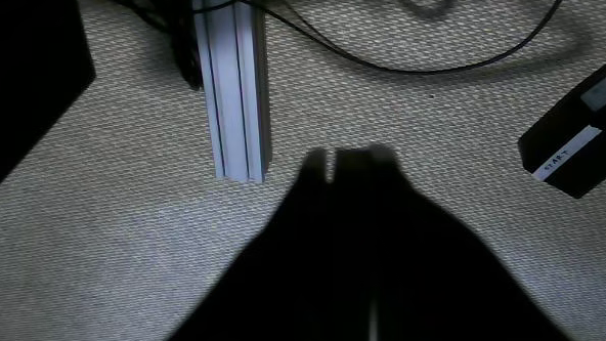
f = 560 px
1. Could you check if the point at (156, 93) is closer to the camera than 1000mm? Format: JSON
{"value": true}
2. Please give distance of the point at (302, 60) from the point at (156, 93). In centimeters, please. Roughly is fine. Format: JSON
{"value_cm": 19}
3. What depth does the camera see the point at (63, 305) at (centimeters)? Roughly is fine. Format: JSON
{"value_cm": 98}
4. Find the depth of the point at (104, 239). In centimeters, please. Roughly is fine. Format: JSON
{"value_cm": 88}
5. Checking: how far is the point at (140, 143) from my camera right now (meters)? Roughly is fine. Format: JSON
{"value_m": 0.78}
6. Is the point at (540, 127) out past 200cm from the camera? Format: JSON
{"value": false}
